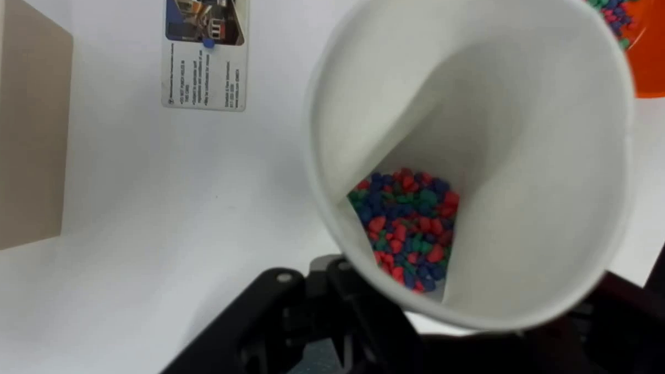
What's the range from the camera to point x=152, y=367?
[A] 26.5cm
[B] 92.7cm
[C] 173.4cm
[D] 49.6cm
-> [A]
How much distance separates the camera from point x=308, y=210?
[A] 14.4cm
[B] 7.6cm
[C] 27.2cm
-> [C]
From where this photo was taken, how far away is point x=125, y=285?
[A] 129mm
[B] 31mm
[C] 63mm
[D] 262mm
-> [D]
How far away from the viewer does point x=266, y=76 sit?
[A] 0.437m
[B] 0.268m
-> [B]
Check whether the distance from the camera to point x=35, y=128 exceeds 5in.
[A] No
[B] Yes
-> [B]
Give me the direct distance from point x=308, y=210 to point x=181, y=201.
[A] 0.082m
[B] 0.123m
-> [A]
